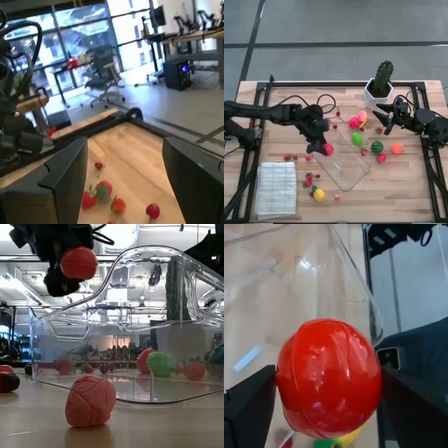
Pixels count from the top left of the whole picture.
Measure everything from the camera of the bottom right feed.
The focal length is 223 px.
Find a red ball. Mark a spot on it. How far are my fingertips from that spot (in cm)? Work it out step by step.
Where the fingertips would meet: pixel (327, 375), depth ≈ 11.0 cm
Red ball: pixel (329, 377), depth ≈ 8.4 cm
Ahead = object depth − fingertip depth = 8.4 − 11.0 = -2.6 cm
Right of the fingertips ≈ -0.2 cm
Down from the fingertips ≈ -0.4 cm
Straight-line distance = √(ahead² + right² + down²) = √((-2.6)² + (-0.2)² + (-0.4)²) = 2.6 cm
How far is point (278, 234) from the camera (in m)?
0.345
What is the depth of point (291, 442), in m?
0.278
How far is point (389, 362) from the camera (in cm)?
40.0
